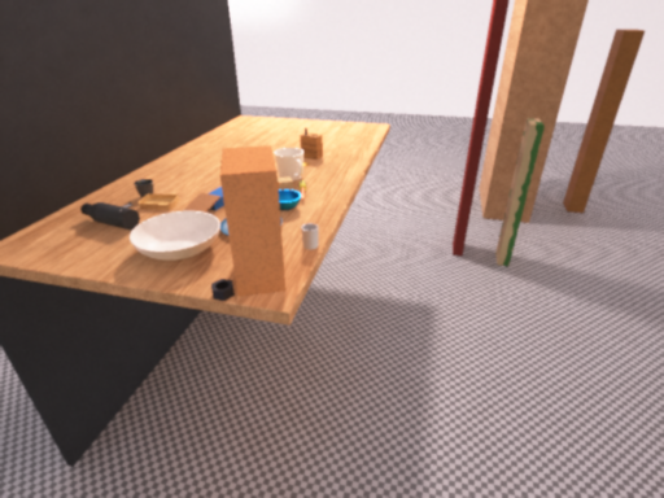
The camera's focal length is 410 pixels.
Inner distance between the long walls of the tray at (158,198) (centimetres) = 6
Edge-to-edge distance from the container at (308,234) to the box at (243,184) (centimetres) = 6
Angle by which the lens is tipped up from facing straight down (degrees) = 59
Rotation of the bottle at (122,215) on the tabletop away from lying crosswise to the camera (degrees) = 24
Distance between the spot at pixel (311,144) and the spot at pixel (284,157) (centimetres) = 22
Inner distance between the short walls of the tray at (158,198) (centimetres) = 9
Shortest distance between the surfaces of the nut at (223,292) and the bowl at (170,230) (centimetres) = 11
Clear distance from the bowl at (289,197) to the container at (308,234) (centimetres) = 15
